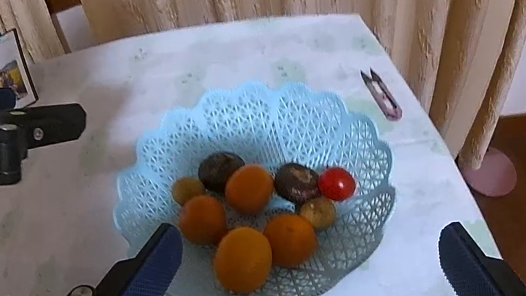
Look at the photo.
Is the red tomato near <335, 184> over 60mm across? No.
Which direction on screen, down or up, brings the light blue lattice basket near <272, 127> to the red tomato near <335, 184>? Down.
